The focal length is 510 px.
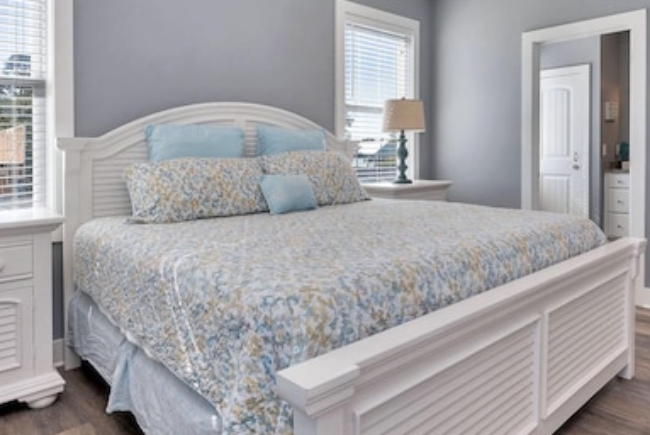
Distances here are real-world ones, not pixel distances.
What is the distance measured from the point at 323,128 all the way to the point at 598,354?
2.40 meters

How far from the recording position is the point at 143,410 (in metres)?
1.86

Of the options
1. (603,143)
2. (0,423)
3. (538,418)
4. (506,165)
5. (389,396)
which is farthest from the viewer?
(603,143)

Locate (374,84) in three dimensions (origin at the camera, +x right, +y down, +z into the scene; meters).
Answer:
(0.43, -1.15, 4.31)

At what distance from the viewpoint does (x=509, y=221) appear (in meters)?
2.12

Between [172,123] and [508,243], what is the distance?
6.67 feet

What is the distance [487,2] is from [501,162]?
1.37 metres

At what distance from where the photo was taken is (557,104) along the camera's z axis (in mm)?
5380

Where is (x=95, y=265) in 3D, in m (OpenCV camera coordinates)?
(-0.98, 0.20, 2.32)

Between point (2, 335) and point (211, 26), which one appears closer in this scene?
point (2, 335)

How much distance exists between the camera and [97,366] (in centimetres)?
237

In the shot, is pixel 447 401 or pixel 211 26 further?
pixel 211 26

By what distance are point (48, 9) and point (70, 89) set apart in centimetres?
41

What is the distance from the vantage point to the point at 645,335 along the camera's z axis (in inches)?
116

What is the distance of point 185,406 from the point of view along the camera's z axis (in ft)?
5.21

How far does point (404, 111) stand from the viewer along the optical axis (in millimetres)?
3973

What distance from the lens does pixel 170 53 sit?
3.05 metres

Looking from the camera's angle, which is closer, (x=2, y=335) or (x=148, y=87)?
(x=2, y=335)

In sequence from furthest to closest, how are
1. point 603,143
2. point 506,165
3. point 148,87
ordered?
point 603,143 > point 506,165 > point 148,87

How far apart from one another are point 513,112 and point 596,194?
175cm

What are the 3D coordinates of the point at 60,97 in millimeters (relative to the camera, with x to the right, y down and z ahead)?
(-1334, -614, 2674)

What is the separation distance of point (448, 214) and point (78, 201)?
1.83 meters

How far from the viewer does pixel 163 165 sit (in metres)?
2.55
